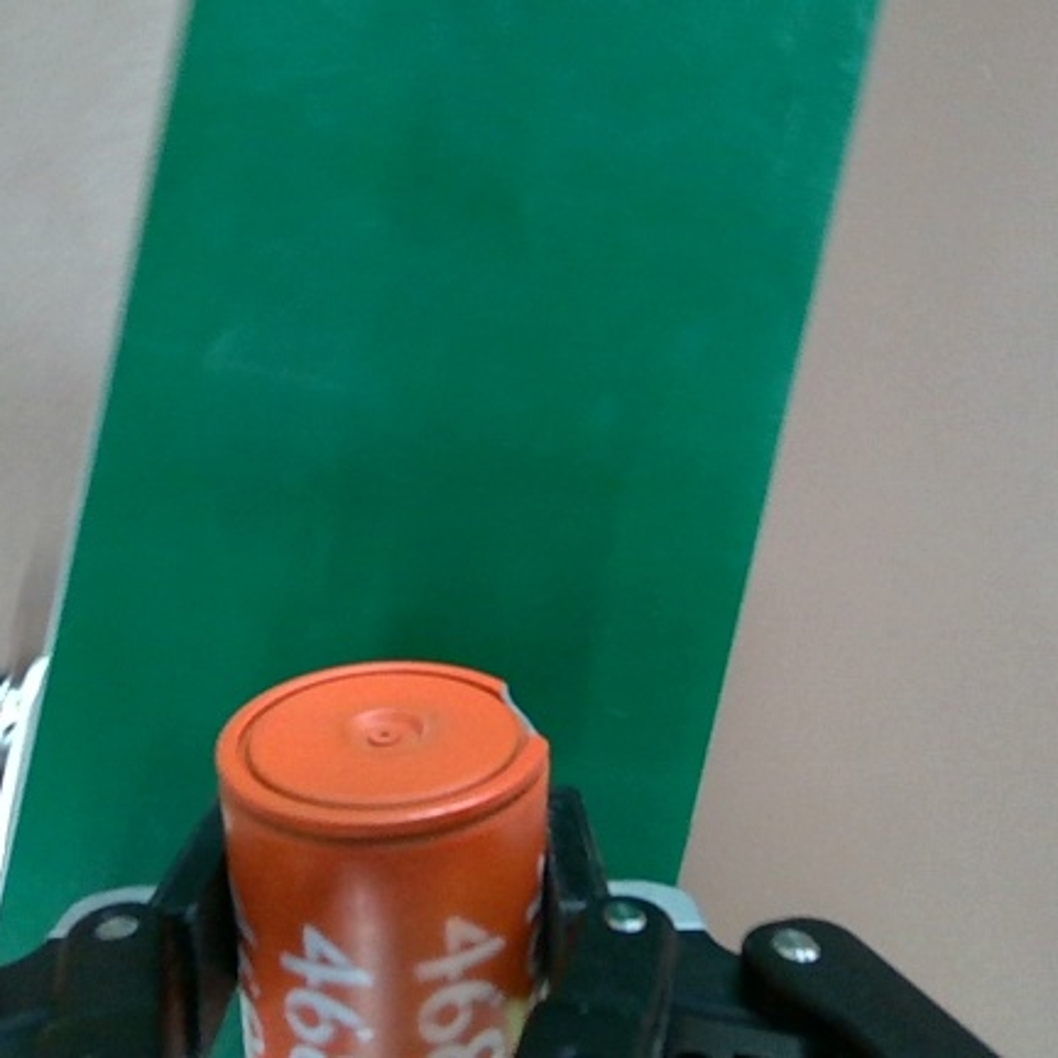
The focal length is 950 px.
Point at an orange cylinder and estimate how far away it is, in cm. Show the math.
Location: (383, 782)
Opposite edges: (228, 859), (542, 859)
Span in pixels = 542 - 228 = 314 px
Physical span ≈ 4.2 cm
Depth = focal length × physical span / span in pixels = 950 × 4.2 / 314 = 12.7 cm
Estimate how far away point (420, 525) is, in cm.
20.7
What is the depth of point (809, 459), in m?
0.301
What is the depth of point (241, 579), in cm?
20.2
